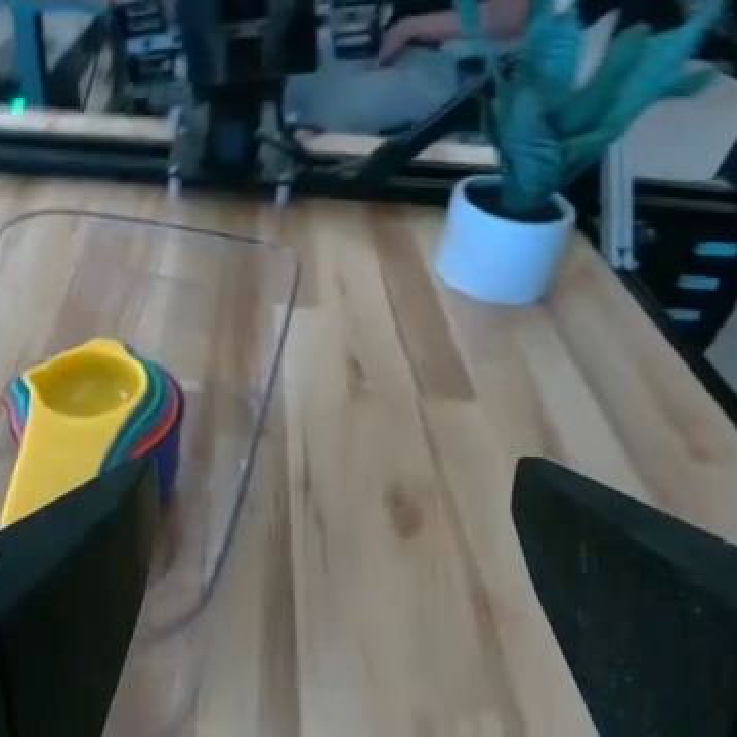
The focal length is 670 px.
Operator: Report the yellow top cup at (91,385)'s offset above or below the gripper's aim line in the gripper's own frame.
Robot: 63 mm down
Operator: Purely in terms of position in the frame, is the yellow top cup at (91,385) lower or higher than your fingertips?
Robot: higher
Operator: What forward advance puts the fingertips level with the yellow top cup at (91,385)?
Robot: about 213 mm
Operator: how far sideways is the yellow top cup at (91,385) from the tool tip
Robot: 108 mm left
